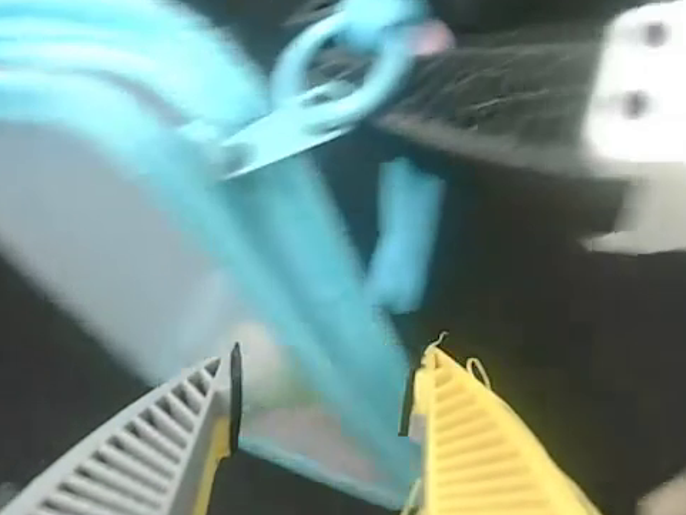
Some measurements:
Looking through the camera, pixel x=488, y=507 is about 88 millimeters away.
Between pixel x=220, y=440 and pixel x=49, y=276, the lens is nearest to pixel x=220, y=440.
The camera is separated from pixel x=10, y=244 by 371 millimeters.
